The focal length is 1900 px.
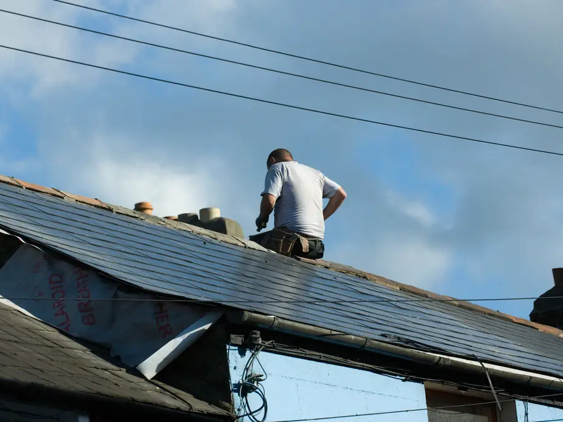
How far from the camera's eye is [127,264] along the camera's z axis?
1697 centimetres

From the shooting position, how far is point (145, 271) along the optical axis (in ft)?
54.8

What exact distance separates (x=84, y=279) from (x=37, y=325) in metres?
0.61

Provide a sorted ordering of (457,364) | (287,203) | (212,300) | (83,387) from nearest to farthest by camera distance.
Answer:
(83,387) → (212,300) → (457,364) → (287,203)

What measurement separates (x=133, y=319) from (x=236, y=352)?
0.93 metres

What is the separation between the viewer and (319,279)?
21.8 meters

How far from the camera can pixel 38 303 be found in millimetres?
16365

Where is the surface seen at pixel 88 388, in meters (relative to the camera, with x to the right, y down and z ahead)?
(-1.27, 1.17, 12.52)

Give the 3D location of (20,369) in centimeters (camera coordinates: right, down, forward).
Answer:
(-168, 102, 1223)

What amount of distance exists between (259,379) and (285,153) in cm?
972

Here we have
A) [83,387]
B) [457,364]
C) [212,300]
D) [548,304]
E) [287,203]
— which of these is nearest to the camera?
[83,387]

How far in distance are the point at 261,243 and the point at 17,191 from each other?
187 inches

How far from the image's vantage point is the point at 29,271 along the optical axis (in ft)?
54.7

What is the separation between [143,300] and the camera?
1493 cm

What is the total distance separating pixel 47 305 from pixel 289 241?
795 centimetres

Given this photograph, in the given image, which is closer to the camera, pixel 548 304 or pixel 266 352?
pixel 266 352

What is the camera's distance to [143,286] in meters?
15.1

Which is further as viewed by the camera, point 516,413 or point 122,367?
point 516,413

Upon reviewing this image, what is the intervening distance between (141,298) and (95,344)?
731mm

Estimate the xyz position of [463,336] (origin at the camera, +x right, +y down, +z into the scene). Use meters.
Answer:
(2.04, 1.40, 21.20)

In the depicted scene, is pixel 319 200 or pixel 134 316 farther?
pixel 319 200

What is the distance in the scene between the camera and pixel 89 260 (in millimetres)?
16260

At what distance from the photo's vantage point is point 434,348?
17.7 metres
